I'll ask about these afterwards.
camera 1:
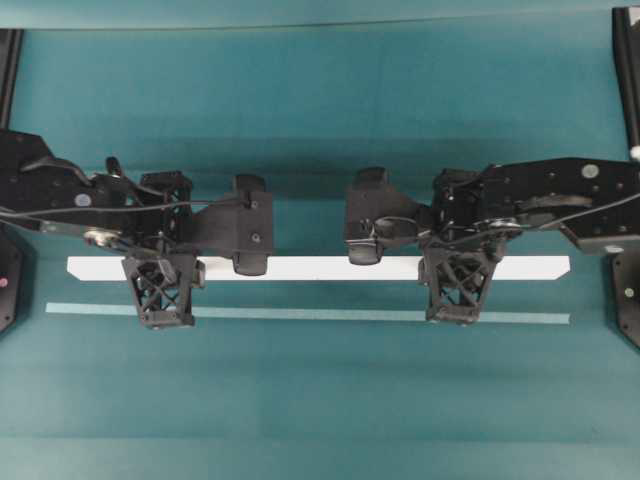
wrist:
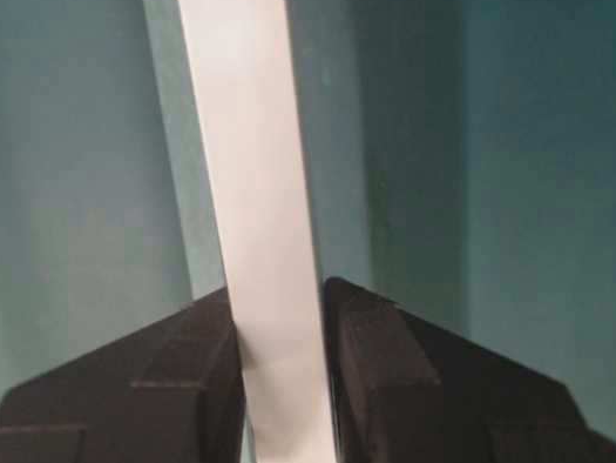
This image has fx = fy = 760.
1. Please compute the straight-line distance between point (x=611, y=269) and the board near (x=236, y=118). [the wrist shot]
185 mm
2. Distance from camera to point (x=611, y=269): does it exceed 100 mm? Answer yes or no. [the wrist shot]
Yes
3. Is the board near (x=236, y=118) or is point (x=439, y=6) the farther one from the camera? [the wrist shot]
Point (x=439, y=6)
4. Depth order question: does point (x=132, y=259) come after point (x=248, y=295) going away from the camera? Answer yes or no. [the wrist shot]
Yes
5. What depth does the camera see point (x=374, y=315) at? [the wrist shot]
123 mm
